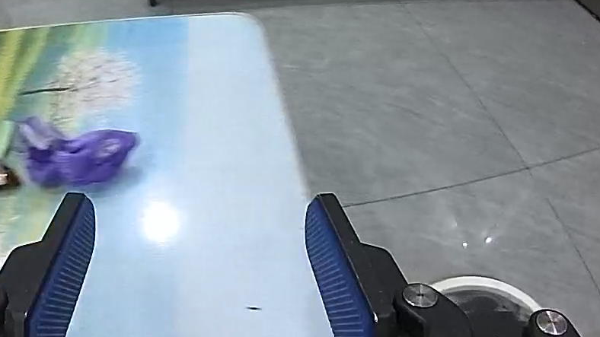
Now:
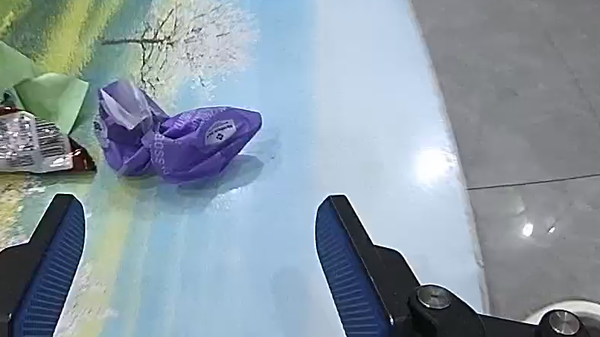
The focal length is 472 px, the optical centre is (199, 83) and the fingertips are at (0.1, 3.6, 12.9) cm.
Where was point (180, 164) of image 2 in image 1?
[80, 173]
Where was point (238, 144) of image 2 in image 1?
[122, 156]
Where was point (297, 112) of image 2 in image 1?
[170, 133]
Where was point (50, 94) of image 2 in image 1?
out of view
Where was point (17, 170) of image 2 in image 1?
out of view
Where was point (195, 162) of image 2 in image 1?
[90, 170]
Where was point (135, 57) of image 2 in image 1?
[47, 102]
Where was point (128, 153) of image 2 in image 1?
[43, 168]
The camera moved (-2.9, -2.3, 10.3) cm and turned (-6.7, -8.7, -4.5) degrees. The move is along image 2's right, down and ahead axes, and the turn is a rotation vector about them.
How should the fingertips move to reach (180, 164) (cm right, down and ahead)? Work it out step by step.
Match in image 1: (80, 173)
Lens distortion: small
With the camera's turn undone = (80, 173) rotated by (6.7, 8.7, 4.5) degrees = (151, 109)
Shift in y = 109 - 164 = -55 px
Pixels from centre = 109 - 83 = 26 px
Depth = (focal length * move down - pixels from centre * move ahead) / shift = (472 * (-2.3) - 26 * 10.3) / (-55) = (-1085.6 - 267.8) / (-55) = -1353.4 / (-55) = 24.6 cm
Right of the camera = (x - centre x) * depth / focal length = (180 - 199) * 24.6 / 472 = -1.0 cm
Down from the camera = (y - centre y) * depth / focal length = (164 - 83) * 24.6 / 472 = 4.2 cm
From the fingertips = (right, down, depth) - fingertips = (-1.0, 4.2, 24.6) - (0.1, 3.6, 12.9) = (-1.1, 0.6, 11.7) cm
Between the fingers? no
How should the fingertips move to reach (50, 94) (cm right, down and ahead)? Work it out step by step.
Match in image 1: out of view, so can't triangulate
Depth ~ 30.6 cm
Right of the camera ~ -10.0 cm
Down from the camera ~ 0.8 cm
From the fingertips = (right, down, depth) - fingertips = (-10.0, 0.8, 30.6) - (0.1, 3.6, 12.9) = (-10.1, -2.8, 17.7) cm
Between the fingers? no
